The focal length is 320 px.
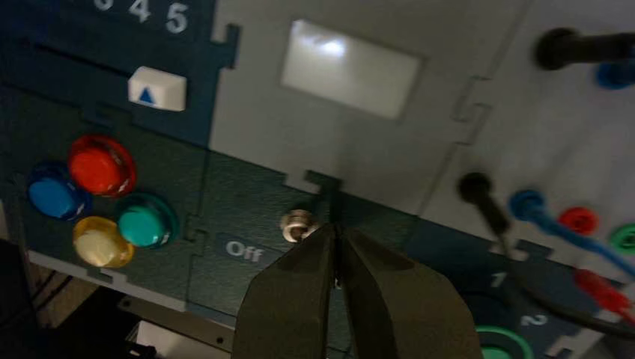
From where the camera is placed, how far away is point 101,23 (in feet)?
0.418

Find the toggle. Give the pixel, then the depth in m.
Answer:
[297, 225], 0.148 m

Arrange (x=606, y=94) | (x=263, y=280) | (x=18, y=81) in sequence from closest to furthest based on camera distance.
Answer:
(x=263, y=280) < (x=606, y=94) < (x=18, y=81)

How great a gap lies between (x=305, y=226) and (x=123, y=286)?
0.121 m

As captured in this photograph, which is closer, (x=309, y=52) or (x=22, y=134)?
(x=309, y=52)

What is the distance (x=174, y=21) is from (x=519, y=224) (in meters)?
0.167

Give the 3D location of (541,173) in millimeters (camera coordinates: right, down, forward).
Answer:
(92, -2, 129)

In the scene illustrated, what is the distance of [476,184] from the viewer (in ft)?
0.424

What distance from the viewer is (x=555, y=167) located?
12.7 centimetres

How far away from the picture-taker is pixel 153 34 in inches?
4.98

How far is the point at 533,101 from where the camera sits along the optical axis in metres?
0.119

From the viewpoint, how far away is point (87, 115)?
0.144 meters

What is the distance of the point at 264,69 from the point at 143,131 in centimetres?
6.4

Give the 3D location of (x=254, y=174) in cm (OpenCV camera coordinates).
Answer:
(-2.8, -0.1, 14.6)

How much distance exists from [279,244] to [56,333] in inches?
14.47

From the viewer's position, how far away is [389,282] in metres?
0.082

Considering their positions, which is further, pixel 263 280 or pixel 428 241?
pixel 428 241

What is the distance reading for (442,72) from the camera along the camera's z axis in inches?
4.70
